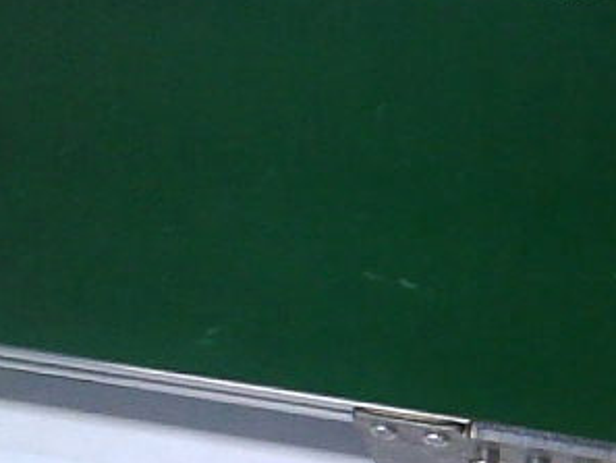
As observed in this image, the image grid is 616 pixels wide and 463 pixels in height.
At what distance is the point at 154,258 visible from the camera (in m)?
0.32

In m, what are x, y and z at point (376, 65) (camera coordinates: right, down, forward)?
(0.022, -0.054, 0.337)

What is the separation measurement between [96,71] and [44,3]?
0.114 ft

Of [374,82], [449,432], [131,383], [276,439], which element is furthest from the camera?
[276,439]

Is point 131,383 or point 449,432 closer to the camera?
point 449,432

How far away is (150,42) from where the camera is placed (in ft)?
1.16

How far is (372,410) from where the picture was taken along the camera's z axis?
289 millimetres

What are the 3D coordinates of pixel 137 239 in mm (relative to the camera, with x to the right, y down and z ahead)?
(-52, 3, 324)

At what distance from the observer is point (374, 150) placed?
324mm

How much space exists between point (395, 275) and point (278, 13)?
0.10m

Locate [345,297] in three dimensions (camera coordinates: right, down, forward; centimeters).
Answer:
(1.1, 2.0, 30.4)

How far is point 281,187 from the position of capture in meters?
0.32

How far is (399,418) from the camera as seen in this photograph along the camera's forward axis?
0.29m

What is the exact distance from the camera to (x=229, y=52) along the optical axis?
34.8cm

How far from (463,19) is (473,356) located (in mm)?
116

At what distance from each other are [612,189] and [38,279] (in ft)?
0.58

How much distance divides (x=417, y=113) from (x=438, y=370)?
86mm

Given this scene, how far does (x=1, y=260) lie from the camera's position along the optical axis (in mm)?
328

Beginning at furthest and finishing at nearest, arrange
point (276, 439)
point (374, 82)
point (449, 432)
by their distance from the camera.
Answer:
1. point (276, 439)
2. point (374, 82)
3. point (449, 432)

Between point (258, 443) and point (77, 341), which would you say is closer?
point (77, 341)

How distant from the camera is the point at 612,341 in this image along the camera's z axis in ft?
0.93

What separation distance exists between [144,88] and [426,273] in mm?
115
